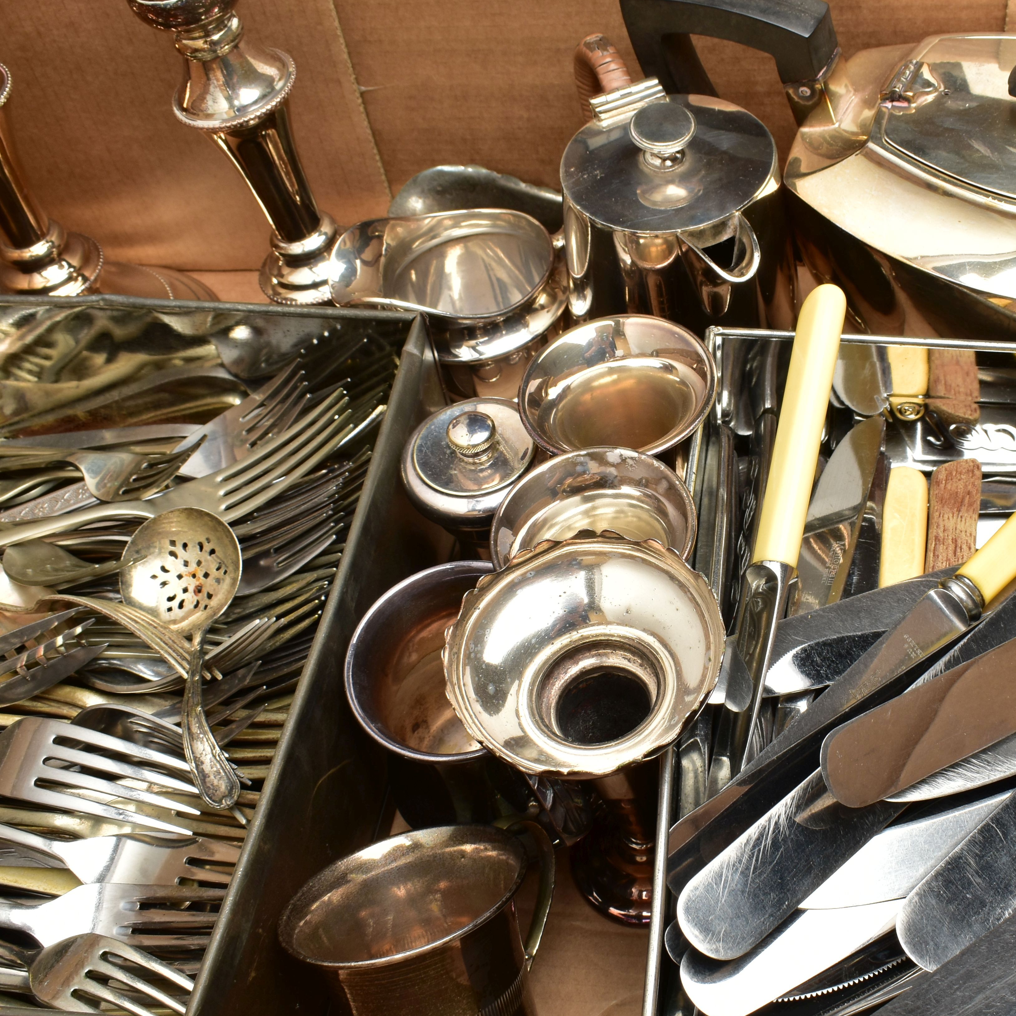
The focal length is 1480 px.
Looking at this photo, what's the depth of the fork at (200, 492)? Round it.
50 cm

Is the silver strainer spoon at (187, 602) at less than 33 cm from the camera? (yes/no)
no

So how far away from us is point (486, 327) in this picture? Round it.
51 cm

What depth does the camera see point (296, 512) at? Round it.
50 cm

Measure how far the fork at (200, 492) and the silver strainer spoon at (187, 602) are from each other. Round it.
5 cm

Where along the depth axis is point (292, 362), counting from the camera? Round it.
52 cm

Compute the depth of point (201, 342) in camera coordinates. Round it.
52 cm

